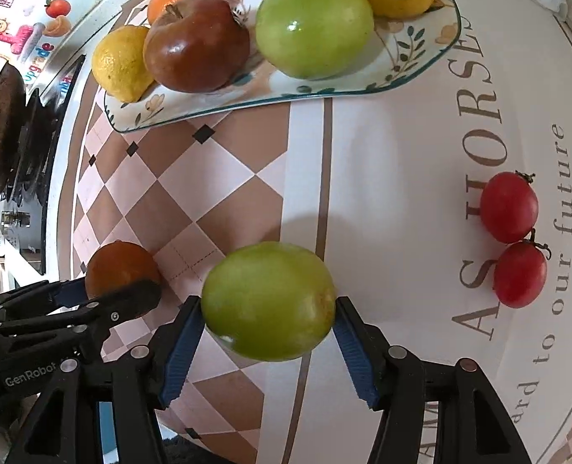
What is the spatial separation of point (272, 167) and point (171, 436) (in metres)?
0.248

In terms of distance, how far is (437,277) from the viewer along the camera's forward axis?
0.357ft

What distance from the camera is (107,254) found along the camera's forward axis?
0.133 m

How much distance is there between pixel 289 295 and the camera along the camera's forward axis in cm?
8.8

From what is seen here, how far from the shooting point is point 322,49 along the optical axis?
8.7cm

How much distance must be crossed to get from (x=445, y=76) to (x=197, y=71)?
13.7 centimetres

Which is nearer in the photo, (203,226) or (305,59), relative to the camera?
(305,59)

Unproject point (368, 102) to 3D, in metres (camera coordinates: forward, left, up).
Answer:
(0.121, -0.045, 0.070)

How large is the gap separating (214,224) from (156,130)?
0.101m

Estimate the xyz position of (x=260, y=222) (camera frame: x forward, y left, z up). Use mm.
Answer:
(142, 14, 5)

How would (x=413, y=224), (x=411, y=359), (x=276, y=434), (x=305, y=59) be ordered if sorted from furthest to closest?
(x=276, y=434) > (x=413, y=224) > (x=305, y=59) > (x=411, y=359)

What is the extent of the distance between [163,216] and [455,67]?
21.5cm

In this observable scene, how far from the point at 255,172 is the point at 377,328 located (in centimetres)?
10.4

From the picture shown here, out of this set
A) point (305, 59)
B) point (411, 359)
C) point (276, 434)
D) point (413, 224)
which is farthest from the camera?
point (276, 434)

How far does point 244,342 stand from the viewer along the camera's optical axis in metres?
0.090

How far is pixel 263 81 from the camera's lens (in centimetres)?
13.2

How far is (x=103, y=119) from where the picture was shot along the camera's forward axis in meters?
0.213

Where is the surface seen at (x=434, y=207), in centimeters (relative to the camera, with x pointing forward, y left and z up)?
(11.0, -7.2, 1.2)

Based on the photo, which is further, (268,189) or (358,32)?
(268,189)

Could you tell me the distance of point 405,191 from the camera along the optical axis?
0.379 feet

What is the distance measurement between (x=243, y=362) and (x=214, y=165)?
12.5 cm

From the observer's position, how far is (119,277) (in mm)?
129

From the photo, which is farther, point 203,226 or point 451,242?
point 203,226
